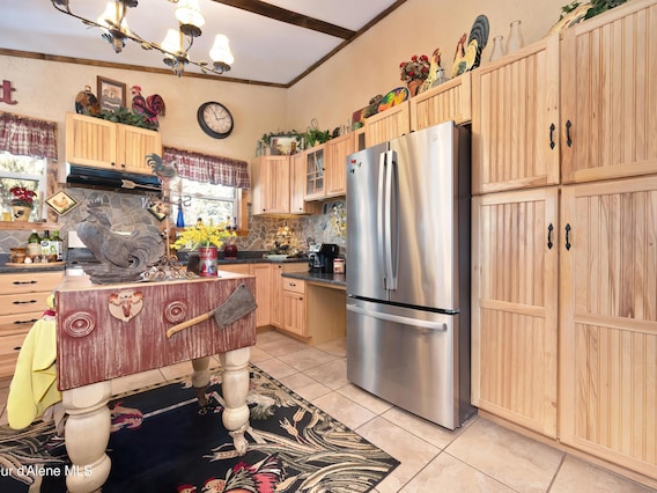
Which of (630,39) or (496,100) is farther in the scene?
(496,100)

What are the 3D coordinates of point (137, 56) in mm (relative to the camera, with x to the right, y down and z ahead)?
(-2172, -2178, 3461)

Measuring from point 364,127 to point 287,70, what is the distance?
234 cm

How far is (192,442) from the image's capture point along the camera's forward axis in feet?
5.65

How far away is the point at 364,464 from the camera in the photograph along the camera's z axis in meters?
1.51

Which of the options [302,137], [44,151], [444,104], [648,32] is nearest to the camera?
[648,32]

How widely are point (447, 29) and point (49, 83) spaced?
4.09 m

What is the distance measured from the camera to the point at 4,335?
2521 millimetres

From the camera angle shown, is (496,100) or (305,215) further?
(305,215)

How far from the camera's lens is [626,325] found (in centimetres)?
129

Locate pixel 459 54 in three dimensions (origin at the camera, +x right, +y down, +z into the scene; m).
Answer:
(0.98, -1.41, 2.09)

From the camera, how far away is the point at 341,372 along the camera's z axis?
266 centimetres

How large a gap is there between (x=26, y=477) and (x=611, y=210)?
10.4ft

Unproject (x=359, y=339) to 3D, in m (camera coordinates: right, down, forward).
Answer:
(0.25, 0.74, 2.29)

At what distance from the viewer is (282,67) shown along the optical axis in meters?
4.18

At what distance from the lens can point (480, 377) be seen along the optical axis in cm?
180

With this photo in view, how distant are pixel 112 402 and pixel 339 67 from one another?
14.1 feet

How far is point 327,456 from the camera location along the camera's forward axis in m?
1.58

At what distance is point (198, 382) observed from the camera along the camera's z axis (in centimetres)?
213

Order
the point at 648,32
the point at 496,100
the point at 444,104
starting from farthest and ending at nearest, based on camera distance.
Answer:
the point at 444,104 > the point at 496,100 > the point at 648,32

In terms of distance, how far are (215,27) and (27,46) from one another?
183 centimetres

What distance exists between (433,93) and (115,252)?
2185mm

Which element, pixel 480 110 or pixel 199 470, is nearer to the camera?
pixel 199 470
